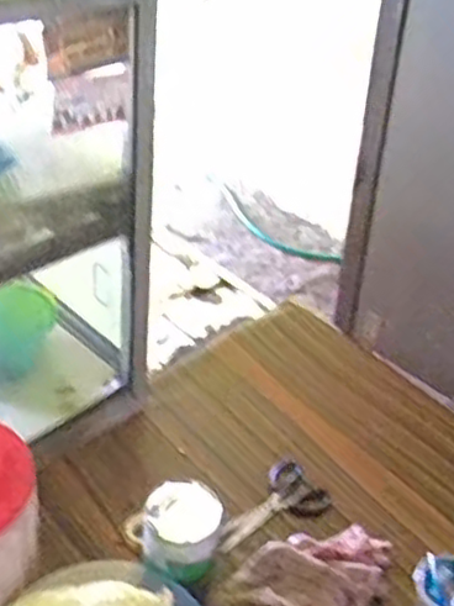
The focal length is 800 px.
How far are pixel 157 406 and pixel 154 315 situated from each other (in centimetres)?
19.7

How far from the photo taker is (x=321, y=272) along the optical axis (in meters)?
2.477

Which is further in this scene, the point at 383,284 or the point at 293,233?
the point at 293,233

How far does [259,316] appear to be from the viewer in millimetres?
1206

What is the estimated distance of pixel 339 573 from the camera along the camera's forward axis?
0.798 metres

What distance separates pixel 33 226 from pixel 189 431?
0.354m

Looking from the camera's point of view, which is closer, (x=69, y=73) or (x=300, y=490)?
(x=69, y=73)

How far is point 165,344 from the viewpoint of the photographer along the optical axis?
1127 millimetres

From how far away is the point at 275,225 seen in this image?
2.788 meters

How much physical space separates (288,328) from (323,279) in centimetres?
131.6

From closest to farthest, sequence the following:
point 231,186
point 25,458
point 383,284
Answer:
1. point 25,458
2. point 383,284
3. point 231,186

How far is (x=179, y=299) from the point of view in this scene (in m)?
1.217

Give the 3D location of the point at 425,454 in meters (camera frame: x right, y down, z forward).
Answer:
(0.249, 0.191, 0.992)

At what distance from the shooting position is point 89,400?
978 millimetres

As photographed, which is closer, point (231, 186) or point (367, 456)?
point (367, 456)

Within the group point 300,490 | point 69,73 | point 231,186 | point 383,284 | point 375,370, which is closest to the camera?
point 69,73

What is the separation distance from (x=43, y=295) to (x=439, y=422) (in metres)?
0.540

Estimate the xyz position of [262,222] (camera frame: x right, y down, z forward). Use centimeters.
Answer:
(12.4, -28.2, 278.8)

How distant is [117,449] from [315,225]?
190.6 centimetres

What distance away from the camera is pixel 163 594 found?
2.463 ft

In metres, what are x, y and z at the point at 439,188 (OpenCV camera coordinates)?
(0.452, -0.243, 1.656)

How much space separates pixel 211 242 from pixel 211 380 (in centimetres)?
169.8

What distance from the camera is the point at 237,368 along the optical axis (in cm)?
109.0
